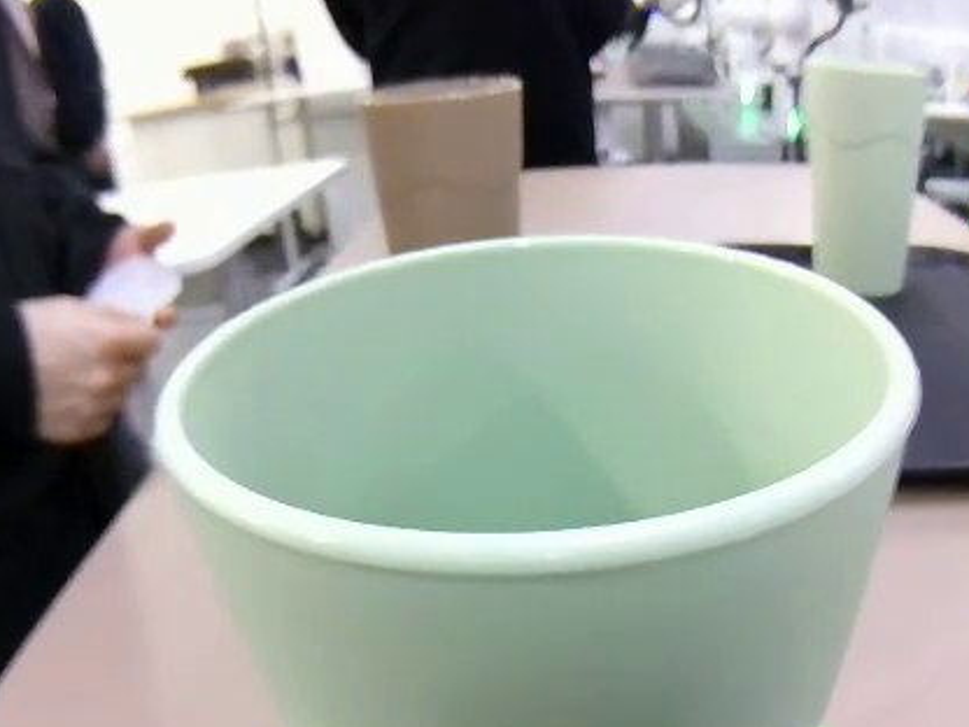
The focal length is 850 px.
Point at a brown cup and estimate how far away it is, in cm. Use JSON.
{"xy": [446, 133], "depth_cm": 39.5}
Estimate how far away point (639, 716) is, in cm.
6.5
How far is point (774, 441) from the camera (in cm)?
10.2
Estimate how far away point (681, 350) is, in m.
0.108
